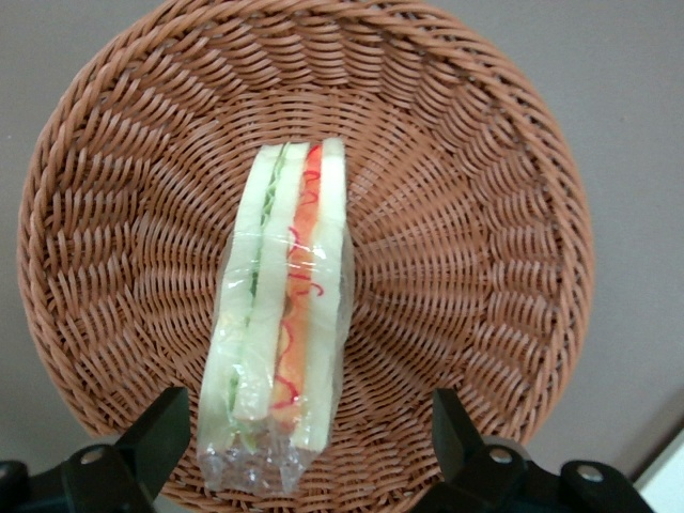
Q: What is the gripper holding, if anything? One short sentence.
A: The gripper isn't holding anything.
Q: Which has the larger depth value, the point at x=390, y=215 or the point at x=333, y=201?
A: The point at x=390, y=215, by depth.
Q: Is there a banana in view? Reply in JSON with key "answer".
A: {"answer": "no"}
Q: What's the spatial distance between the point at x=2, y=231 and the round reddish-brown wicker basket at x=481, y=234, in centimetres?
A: Around 30.2 cm, point to point.
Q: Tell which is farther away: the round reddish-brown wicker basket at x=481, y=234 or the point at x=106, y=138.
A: The round reddish-brown wicker basket at x=481, y=234 is the farther one.
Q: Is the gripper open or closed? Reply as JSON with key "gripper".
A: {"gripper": "open"}
